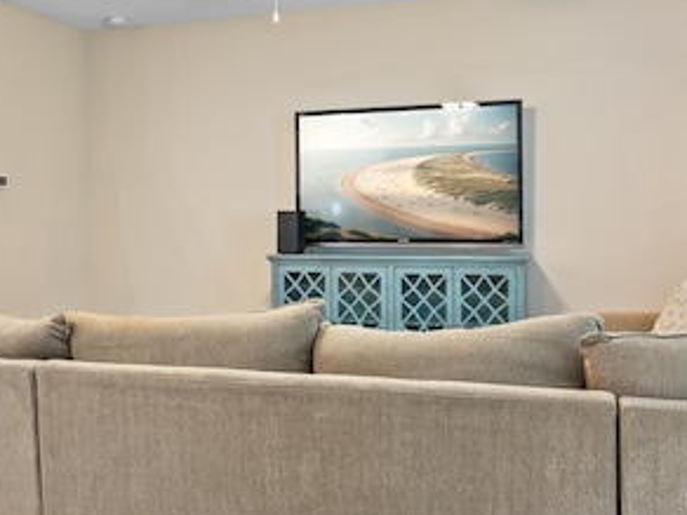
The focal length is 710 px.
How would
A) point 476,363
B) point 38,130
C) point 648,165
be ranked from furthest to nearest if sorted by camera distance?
1. point 38,130
2. point 648,165
3. point 476,363

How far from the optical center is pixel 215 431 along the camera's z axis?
1837 mm

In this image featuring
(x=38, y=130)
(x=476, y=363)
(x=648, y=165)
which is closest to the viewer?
(x=476, y=363)

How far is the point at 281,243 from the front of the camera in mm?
4790

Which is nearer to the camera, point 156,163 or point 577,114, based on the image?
point 577,114

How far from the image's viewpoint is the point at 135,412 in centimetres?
191

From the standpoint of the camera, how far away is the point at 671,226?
4242 mm

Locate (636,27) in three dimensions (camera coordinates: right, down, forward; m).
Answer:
(1.81, -1.43, 4.24)

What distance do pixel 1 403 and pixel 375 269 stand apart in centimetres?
275

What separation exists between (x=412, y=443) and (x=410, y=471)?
0.22ft

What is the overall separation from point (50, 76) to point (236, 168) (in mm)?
1486

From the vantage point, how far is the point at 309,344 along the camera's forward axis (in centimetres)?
194

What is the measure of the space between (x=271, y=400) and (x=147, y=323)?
19.9 inches

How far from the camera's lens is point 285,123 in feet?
16.6

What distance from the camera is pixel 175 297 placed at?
5.40 m

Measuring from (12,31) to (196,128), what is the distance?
4.41 feet

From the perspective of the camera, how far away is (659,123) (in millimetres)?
4240

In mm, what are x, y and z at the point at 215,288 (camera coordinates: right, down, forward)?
(-933, 217, 5299)

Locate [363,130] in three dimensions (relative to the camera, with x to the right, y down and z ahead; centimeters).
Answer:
(14, -87, 481)

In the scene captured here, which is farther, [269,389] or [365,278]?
[365,278]

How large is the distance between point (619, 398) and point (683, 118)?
3195 mm

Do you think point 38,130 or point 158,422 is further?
point 38,130

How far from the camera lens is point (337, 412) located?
1736 millimetres
